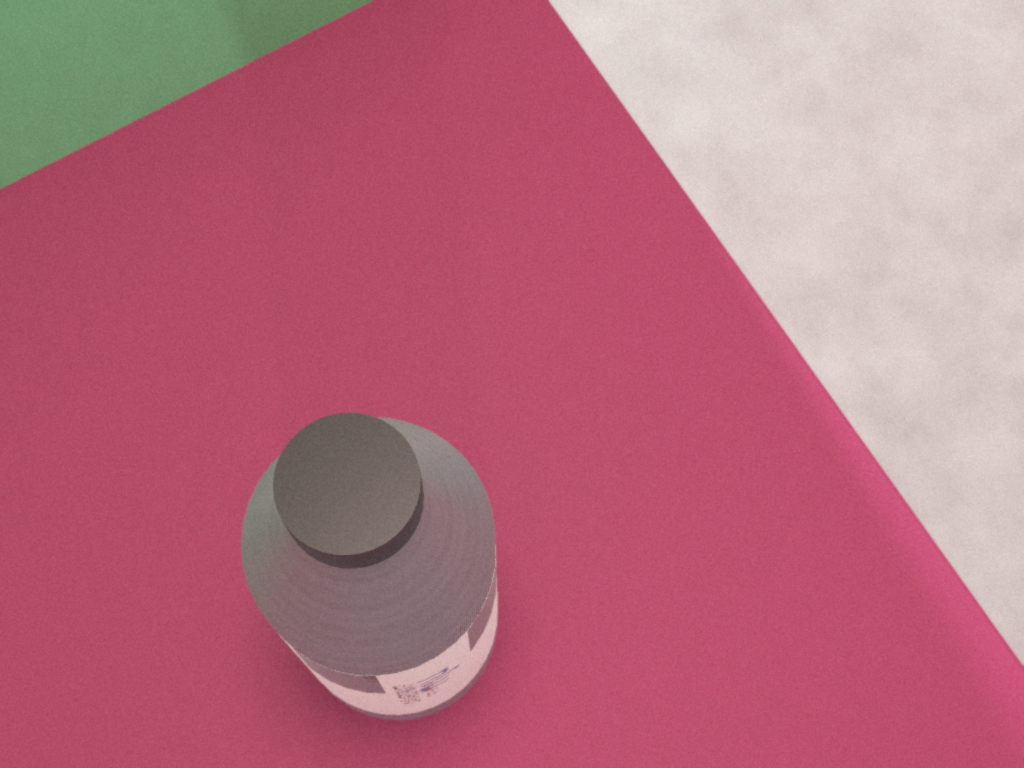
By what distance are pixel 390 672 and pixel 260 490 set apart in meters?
0.053

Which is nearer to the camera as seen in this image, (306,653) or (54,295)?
(306,653)

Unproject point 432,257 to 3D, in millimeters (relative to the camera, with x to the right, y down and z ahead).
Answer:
(-27, -43, 487)

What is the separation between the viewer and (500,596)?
0.450 metres

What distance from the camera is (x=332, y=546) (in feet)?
0.952

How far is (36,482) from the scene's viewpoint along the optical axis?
46.1 cm

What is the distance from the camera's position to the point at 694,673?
0.442 meters

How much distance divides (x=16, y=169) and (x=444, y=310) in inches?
6.04

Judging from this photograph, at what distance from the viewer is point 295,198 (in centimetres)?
49.4

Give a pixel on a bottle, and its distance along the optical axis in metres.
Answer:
(376, 563), 0.302 metres

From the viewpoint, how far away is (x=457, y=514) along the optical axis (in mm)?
327

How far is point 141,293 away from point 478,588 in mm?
203

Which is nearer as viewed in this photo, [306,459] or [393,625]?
[306,459]

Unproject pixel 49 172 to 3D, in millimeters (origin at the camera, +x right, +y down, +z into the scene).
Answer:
(-158, -72, 497)

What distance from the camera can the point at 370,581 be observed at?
0.311 meters

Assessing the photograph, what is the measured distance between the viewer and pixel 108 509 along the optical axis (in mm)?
458

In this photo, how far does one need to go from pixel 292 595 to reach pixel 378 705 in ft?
0.302
